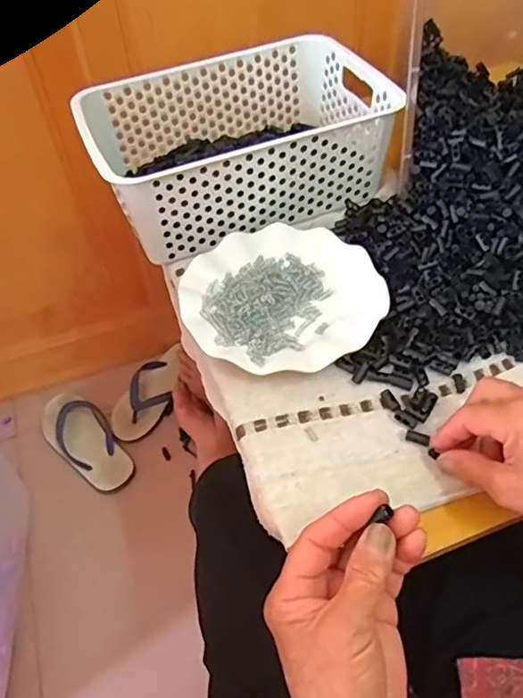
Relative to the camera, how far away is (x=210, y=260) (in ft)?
1.82

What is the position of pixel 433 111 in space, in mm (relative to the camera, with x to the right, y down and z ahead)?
(170, -235, 552)

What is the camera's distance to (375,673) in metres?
0.29

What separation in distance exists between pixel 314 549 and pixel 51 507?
71.5cm

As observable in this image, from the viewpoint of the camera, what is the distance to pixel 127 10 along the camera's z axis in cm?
68.2

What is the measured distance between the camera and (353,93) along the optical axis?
630 millimetres

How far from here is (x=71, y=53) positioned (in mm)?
698

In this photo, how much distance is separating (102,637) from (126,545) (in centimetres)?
13.3

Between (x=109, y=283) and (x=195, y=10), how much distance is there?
458 mm

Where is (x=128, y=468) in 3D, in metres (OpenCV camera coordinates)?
(-0.231, 0.207, 0.969)

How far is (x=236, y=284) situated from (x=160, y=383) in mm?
547

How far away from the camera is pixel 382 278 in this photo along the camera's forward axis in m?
0.51

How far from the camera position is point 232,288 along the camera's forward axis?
1.748 ft

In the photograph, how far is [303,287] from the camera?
531 mm

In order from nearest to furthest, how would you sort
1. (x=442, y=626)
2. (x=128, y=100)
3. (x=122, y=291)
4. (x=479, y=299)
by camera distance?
(x=442, y=626), (x=479, y=299), (x=128, y=100), (x=122, y=291)

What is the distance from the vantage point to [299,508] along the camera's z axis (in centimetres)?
40.4

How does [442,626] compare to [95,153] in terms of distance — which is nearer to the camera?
[442,626]

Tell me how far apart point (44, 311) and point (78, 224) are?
183mm

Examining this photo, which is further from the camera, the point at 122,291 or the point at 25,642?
the point at 122,291

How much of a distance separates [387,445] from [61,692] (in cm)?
64.4

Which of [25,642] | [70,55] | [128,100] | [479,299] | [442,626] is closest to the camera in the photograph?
[442,626]

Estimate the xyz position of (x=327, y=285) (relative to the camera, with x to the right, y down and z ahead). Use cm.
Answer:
(6.3, -6.1, 53.9)

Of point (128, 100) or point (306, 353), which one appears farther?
point (128, 100)
